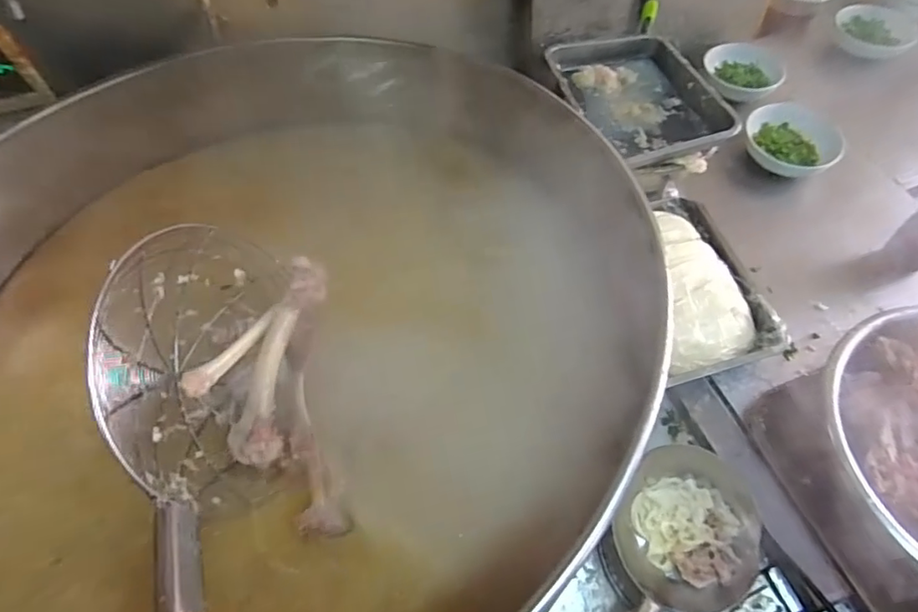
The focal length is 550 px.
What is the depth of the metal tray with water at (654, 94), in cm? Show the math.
Endpoints: (544, 52), (740, 129)
Physical size ~ 39.6 cm
Size in the image = sqrt((740 - 544)**2 + (129 - 52)**2) = 211 px
Depth = focal length * physical size / size in the image = 550 * 39.6 / 211 = 103.2 cm
